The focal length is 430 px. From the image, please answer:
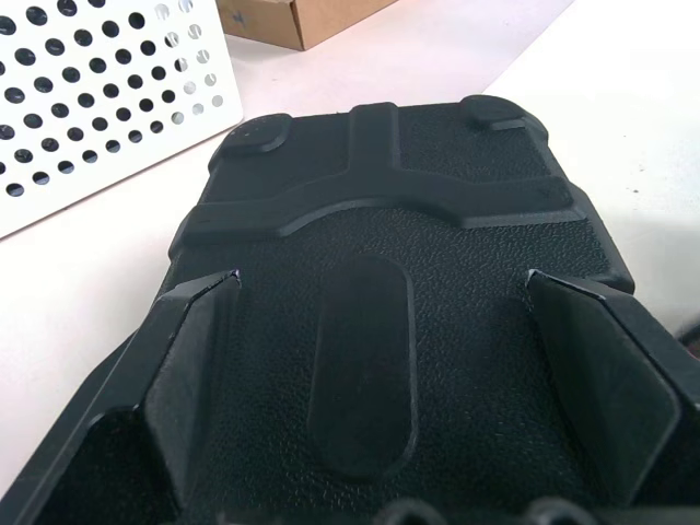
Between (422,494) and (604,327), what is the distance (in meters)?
0.042

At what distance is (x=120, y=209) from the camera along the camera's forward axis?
24.4cm

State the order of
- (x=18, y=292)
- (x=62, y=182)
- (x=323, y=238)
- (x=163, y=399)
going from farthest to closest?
(x=62, y=182), (x=18, y=292), (x=323, y=238), (x=163, y=399)

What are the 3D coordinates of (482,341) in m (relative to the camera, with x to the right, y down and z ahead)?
(0.028, 0.016, 0.090)

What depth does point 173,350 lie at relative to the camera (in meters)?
0.068

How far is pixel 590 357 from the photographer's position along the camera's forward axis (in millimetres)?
75

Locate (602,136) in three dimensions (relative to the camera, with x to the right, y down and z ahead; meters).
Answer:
(0.139, -0.070, 0.235)

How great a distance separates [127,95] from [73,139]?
0.038m

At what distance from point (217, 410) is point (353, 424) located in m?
0.028

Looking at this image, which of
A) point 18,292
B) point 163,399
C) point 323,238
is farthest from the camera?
point 18,292

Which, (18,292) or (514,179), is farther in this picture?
(18,292)

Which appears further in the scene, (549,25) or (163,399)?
(549,25)

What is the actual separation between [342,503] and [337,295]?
4.4 cm

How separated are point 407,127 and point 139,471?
13.1 cm

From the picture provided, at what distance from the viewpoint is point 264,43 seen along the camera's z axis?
0.396 metres

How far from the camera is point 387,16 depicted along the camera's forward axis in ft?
1.310

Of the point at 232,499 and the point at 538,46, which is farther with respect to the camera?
the point at 538,46

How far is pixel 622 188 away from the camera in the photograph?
0.204m

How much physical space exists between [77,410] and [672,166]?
258 millimetres

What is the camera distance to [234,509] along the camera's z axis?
0.073 meters

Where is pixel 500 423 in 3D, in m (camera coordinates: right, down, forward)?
(0.028, 0.030, 0.079)

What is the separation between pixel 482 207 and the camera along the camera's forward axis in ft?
0.375

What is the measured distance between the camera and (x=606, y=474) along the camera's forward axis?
70 millimetres
